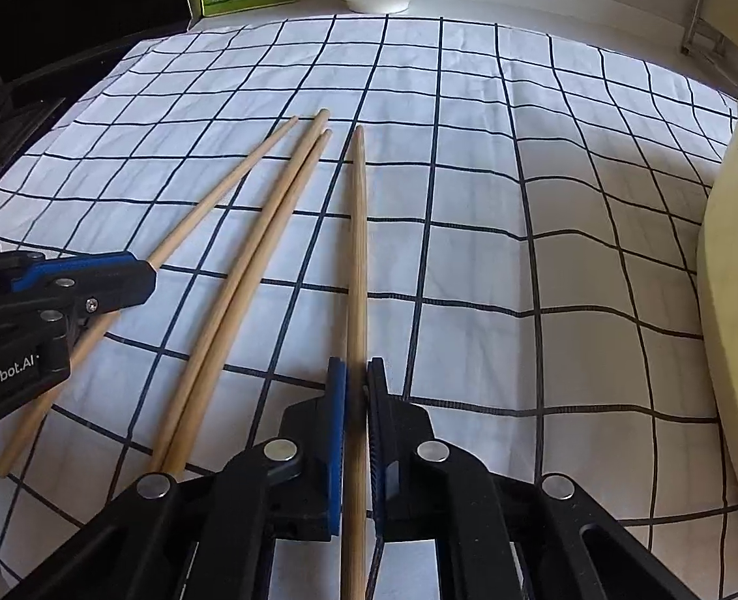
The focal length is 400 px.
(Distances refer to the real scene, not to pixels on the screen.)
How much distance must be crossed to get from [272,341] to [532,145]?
17.5 centimetres

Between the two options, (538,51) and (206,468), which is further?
(538,51)

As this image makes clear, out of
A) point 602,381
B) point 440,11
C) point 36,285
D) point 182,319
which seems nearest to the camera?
point 36,285

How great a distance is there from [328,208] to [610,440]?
0.152m

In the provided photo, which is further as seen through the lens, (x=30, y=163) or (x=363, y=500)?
(x=30, y=163)

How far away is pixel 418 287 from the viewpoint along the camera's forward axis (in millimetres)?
154

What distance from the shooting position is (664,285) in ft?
0.494

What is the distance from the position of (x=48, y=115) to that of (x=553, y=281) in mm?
474

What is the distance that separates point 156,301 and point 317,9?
38.8 cm

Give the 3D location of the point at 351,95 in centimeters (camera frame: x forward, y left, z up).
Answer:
(23.6, 1.1, 13.2)

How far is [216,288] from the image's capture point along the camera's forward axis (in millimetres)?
158

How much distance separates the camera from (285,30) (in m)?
0.294

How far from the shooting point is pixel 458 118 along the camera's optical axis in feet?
0.713

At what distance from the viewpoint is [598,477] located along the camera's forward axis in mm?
107

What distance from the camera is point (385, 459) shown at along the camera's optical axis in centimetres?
7.9

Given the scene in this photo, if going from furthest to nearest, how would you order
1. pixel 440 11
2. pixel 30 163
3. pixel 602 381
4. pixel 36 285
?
1. pixel 440 11
2. pixel 30 163
3. pixel 602 381
4. pixel 36 285

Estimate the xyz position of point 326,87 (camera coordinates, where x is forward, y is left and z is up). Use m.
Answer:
(0.244, 0.028, 0.143)

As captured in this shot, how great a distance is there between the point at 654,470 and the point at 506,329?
80 mm

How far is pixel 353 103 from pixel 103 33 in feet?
1.435

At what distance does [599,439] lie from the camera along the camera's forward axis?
0.113 metres

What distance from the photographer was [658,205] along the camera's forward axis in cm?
18.0

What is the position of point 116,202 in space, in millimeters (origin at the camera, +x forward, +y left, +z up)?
(191, 144, 54)

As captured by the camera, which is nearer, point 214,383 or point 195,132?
point 214,383
